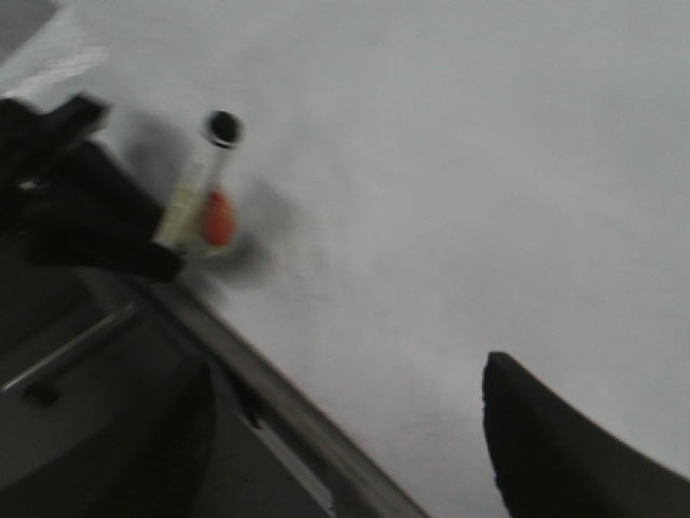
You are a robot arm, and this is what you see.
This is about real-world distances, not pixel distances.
dist point (175, 410) to point (129, 125) = 35cm
point (149, 157) camera depth = 38cm
more distant of point (538, 291) / point (129, 125) = point (129, 125)
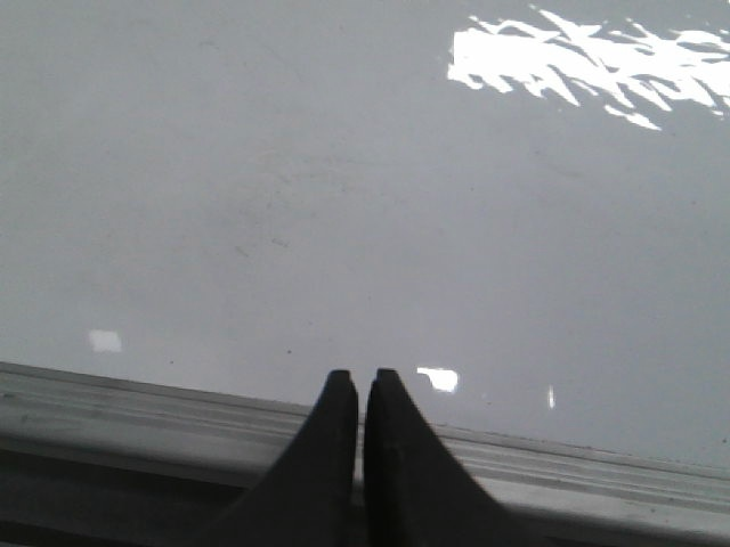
dist point (549, 344) to point (317, 141) = 10cm
point (7, 288) camera depth = 18cm
more distant of point (631, 201) / point (387, 459) = point (631, 201)
